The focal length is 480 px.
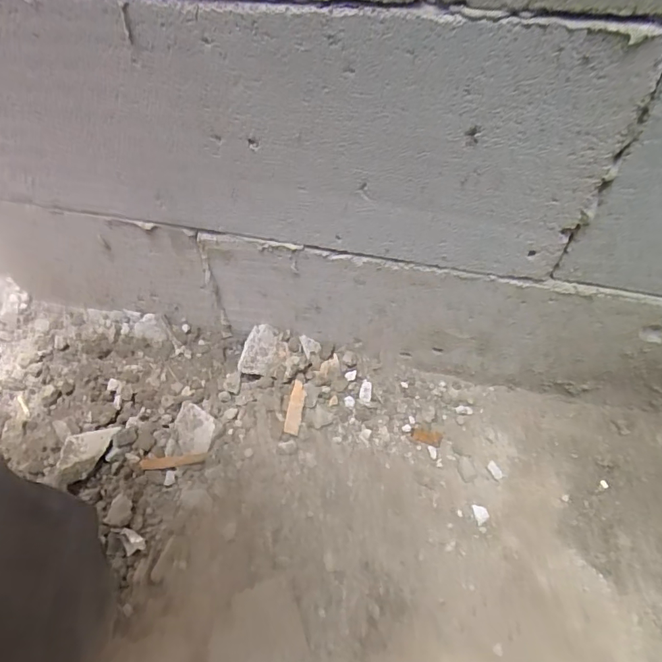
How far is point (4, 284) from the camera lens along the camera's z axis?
699 millimetres

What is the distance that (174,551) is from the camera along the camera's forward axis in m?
0.476

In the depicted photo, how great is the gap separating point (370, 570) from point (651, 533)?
0.925ft

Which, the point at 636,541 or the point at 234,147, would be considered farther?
the point at 636,541

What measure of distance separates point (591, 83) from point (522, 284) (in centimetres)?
17.5

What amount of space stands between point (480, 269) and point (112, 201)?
1.114ft

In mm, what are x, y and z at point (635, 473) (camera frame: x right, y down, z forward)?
(318, 150, 524)

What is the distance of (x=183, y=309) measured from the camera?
0.588 m

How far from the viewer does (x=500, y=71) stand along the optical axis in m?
0.273

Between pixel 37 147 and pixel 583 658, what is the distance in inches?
25.92

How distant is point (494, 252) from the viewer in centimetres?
39.1

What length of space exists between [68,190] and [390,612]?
501 millimetres

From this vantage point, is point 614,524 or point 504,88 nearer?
point 504,88

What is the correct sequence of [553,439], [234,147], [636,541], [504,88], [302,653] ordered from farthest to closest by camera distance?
[553,439], [636,541], [302,653], [234,147], [504,88]

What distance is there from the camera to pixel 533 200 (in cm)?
34.0

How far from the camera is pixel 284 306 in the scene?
0.531 meters

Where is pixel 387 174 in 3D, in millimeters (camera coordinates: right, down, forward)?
(39, -111, 349)

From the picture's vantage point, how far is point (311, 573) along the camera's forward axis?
0.467 m

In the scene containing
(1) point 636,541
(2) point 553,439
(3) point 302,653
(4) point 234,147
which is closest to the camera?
(4) point 234,147

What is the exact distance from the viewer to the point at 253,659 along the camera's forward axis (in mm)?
420

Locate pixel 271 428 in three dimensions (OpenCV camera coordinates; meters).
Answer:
(-0.068, 0.109, 0.539)

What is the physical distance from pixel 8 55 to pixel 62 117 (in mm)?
50

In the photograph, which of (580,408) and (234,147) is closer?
(234,147)
